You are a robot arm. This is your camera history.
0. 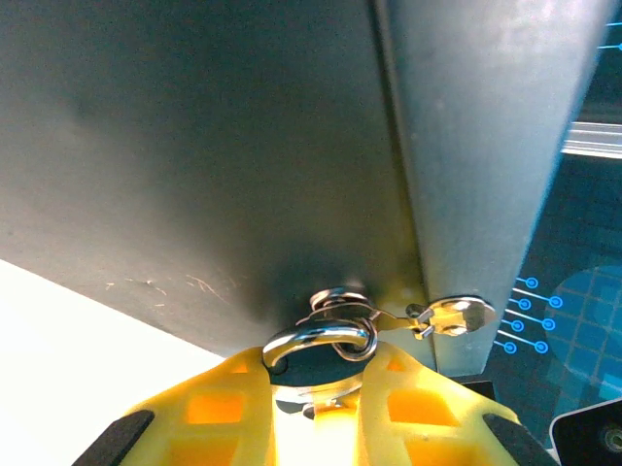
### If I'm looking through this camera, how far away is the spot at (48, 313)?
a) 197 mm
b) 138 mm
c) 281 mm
b

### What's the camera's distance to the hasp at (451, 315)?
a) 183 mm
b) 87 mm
b

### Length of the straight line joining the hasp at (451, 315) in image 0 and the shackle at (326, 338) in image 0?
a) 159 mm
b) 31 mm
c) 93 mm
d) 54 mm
b

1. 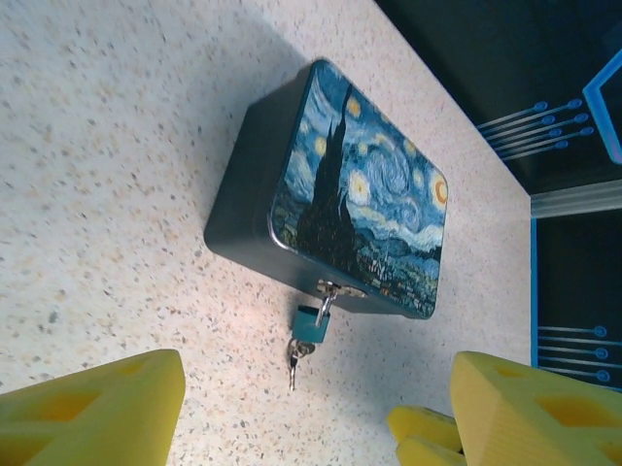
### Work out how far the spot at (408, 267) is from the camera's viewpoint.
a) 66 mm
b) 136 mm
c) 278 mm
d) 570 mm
c

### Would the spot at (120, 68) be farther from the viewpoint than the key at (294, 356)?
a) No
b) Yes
a

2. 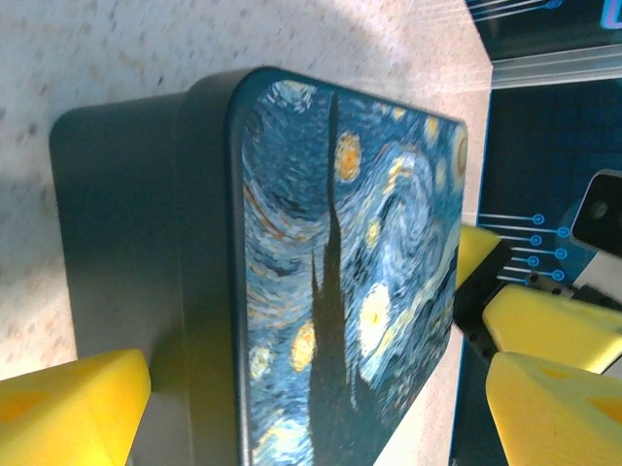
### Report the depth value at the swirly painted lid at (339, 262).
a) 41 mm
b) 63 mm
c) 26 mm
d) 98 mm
d

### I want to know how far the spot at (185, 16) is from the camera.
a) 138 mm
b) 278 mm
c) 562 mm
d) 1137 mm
a

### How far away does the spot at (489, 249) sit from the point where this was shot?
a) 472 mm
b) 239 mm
b

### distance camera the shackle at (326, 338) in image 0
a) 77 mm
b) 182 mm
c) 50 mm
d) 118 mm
a

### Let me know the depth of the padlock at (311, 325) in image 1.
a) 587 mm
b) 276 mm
b

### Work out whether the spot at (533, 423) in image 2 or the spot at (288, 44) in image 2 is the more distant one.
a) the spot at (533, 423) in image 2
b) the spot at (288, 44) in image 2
b

